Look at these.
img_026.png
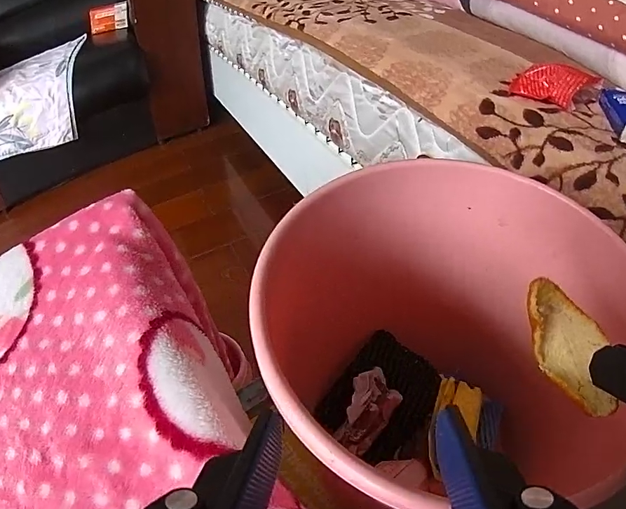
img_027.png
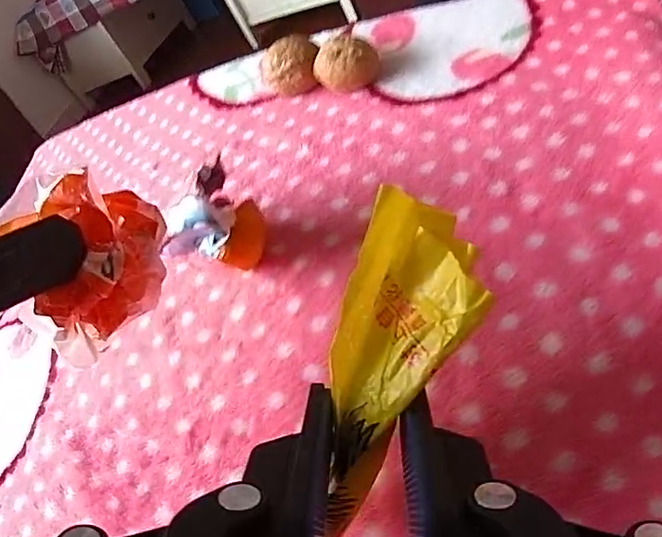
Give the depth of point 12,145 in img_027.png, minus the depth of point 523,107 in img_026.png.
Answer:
64.8 cm.
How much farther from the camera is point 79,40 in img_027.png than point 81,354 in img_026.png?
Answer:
151.3 cm.
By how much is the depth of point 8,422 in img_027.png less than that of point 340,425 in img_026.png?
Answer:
6.0 cm.
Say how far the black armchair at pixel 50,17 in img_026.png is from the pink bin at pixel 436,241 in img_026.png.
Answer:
Roughly 161.5 cm.
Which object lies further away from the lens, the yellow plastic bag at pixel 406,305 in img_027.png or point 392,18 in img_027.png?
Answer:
Point 392,18 in img_027.png.
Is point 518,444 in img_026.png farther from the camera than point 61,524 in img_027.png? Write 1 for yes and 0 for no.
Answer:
1
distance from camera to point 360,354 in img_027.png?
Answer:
Roughly 11.7 cm.
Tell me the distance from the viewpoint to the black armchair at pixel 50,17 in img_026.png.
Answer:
Roughly 117.5 cm.
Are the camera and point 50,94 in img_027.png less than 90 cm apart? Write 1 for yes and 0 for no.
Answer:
0
